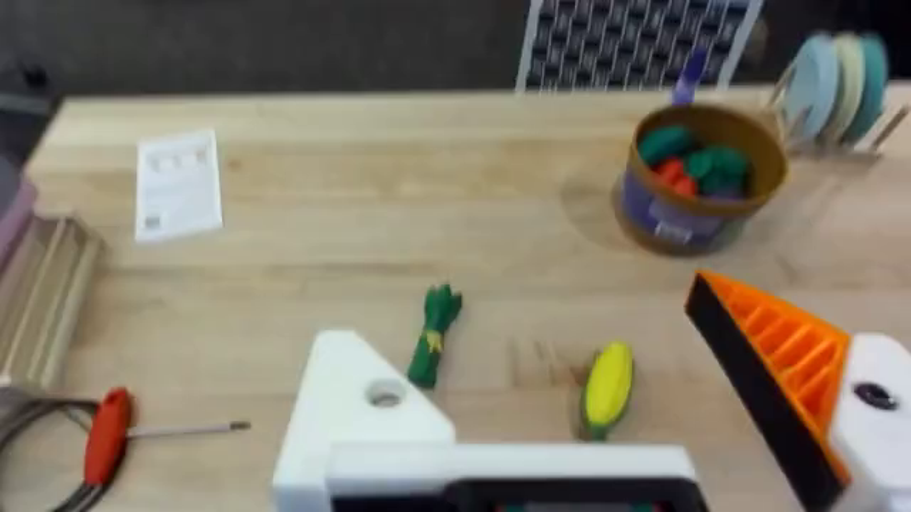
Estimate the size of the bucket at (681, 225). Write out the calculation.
True size ~ 15.6 cm
Edges: (680, 252), (724, 108)
Apparent size = sqrt((724 - 680)**2 + (252 - 108)**2) = 151 px
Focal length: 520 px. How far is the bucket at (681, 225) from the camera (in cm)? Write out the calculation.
Distance = focal length * true size / apparent size = 520 * 15.6 / 151 = 53.7 cm
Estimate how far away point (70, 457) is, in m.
0.43
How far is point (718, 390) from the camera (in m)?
0.46
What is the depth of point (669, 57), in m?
1.55
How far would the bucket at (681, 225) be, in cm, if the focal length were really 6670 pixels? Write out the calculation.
Distance = focal length * true size / apparent size = 6670 * 15.6 / 151 = 689.1 cm
